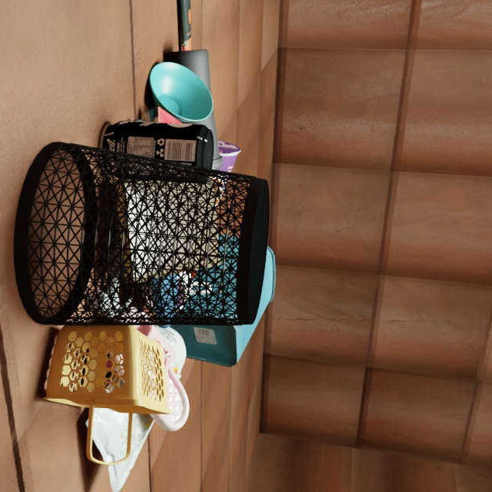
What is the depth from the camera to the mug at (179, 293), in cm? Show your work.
Opposite edges: (150, 301), (210, 285)
Physical size parallel to the image plane ≈ 10.7 cm
Size in the image = √((210 − 150)² + (301 − 285)²) = 62 px
Focal length ≈ 710 px
Distance = focal length × physical size / size in the image = 710 × 10.7 / 62 = 122.5 cm
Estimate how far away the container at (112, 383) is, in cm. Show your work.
Opposite edges: (106, 325), (106, 465)
Physical size parallel to the image plane ≈ 17.8 cm
Size in the image = 465 − 325 = 140 px
Distance = focal length × physical size / size in the image = 710 × 17.8 / 140 = 90.3 cm
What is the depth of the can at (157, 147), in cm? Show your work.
Opposite edges: (102, 129), (215, 150)
Physical size parallel to the image plane ≈ 15.8 cm
Size in the image = √((215 − 102)² + (150 − 129)²) = 115 px
Distance = focal length × physical size / size in the image = 710 × 15.8 / 115 = 97.5 cm
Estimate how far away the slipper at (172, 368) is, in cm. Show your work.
Opposite edges: (157, 325), (172, 431)
Physical size parallel to the image plane ≈ 16.2 cm
Size in the image = √((172 − 157)² + (431 − 325)²) = 107 px
Distance = focal length × physical size / size in the image = 710 × 16.2 / 107 = 107.5 cm
